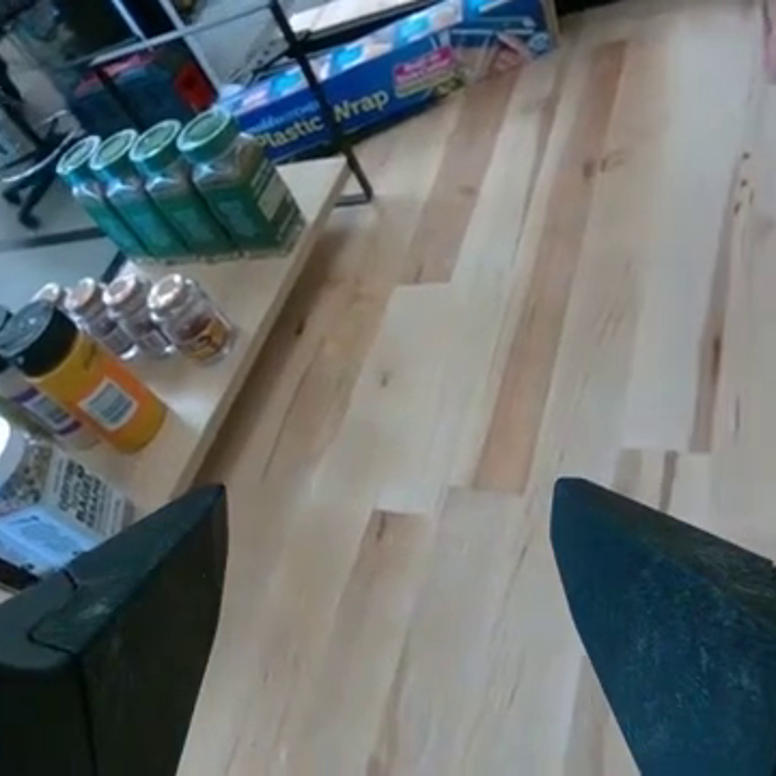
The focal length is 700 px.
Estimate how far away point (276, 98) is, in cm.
68.1
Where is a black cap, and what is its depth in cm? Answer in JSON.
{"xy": [37, 337], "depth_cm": 40.8}
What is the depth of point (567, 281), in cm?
45.2
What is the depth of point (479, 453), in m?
0.407
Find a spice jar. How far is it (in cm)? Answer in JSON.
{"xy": [128, 289], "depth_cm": 49.3}
